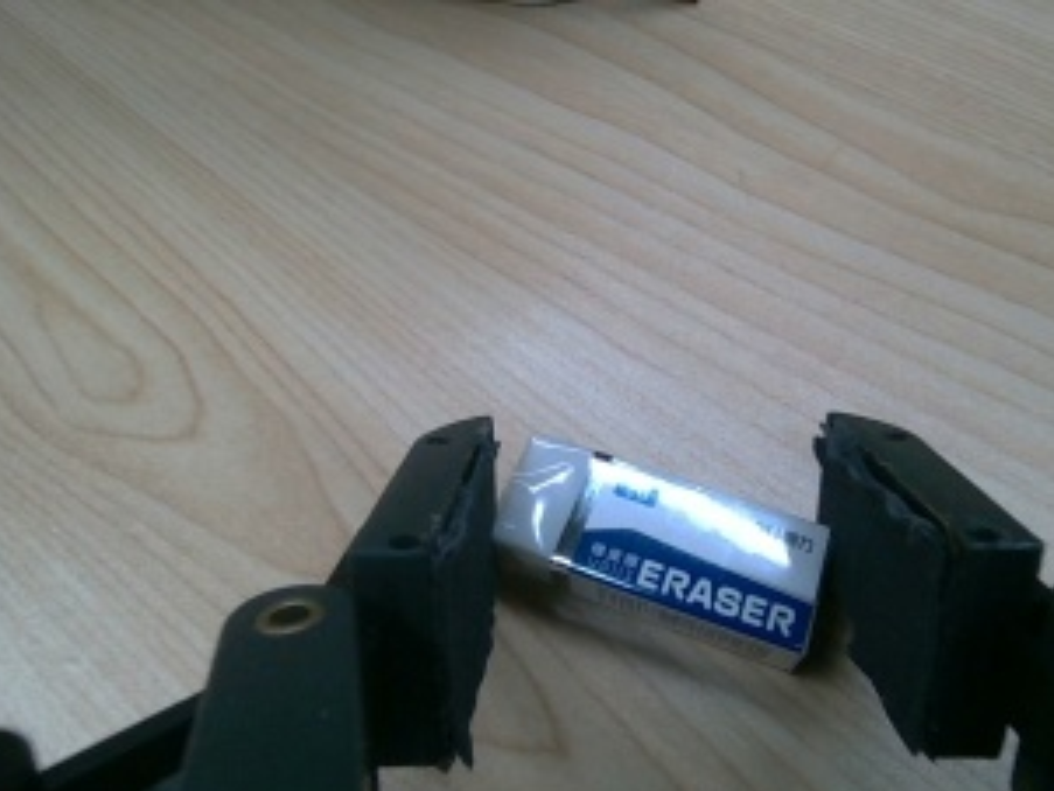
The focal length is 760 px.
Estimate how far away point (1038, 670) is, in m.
0.07
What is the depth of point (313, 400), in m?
0.13
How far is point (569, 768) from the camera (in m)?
0.10
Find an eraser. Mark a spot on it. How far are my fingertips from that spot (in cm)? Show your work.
Where the fingertips would meet: pixel (657, 478), depth ≈ 11.2 cm
Eraser: pixel (674, 551), depth ≈ 8.2 cm
Ahead = object depth - fingertip depth = 8.2 - 11.2 = -3.0 cm
Right of the fingertips ≈ -0.1 cm
Down from the fingertips ≈ 0.6 cm
Distance = sqrt(ahead^2 + right^2 + down^2) = sqrt((-3.0)^2 + (-0.1)^2 + 0.6^2) = 3.1 cm
